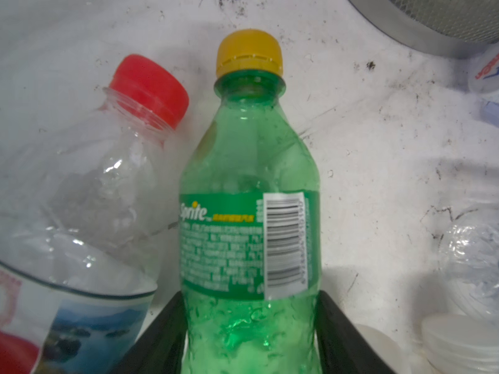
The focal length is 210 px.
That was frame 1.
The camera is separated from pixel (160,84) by 0.089 m.
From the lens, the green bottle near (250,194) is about 0.064 m away.
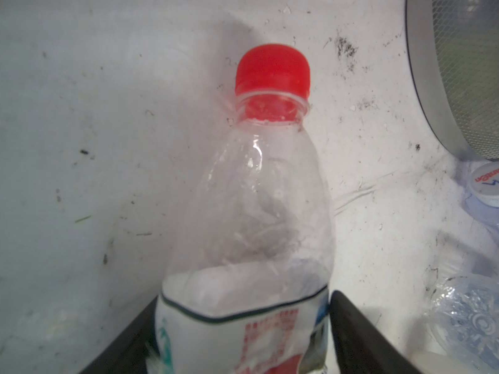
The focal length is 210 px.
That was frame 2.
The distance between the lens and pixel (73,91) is 0.081 m.
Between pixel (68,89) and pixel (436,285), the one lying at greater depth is pixel (436,285).
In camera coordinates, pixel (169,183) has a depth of 0.096 m.
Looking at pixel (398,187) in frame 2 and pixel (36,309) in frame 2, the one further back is pixel (398,187) in frame 2.
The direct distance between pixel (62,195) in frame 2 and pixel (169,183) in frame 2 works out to 0.038 m.
